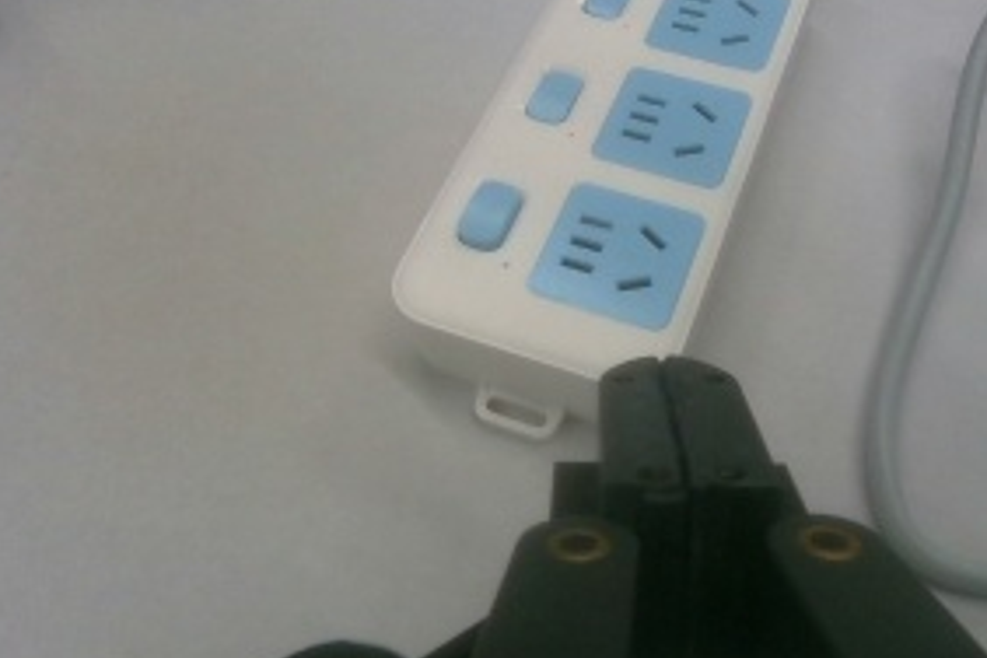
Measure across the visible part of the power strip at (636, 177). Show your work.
True span ≈ 7.0 cm
Edges: (480, 119), (729, 212)
Span in the image = √((729 − 480)² + (212 − 119)²) = 266 px
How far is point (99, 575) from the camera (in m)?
0.176
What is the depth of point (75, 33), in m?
0.259
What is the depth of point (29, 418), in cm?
19.5
